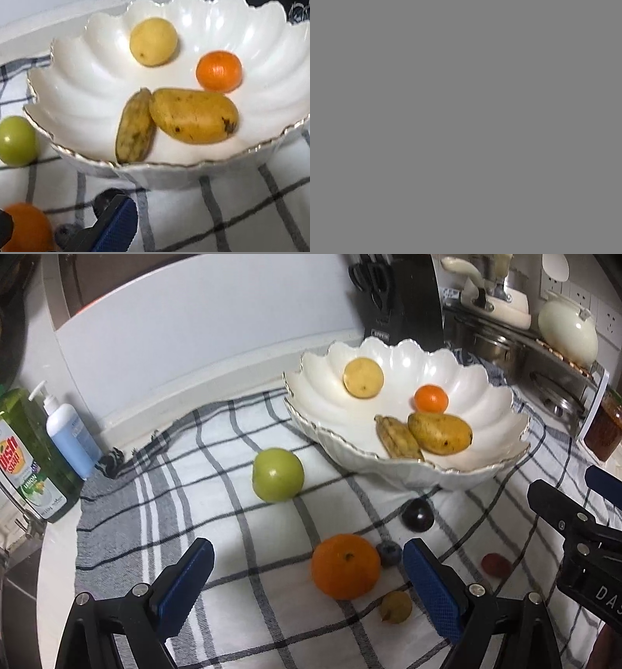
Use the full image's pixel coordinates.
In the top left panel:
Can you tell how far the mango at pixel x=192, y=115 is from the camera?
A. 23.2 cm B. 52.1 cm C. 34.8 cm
A.

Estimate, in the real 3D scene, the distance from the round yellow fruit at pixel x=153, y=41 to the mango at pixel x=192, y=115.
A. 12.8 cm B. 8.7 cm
A.

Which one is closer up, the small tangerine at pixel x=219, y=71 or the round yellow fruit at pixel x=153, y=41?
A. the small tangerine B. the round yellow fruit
A.

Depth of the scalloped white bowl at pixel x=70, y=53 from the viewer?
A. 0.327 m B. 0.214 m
A.

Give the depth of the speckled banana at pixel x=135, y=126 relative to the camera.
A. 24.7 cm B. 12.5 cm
A.

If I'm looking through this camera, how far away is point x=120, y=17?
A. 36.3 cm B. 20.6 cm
A.

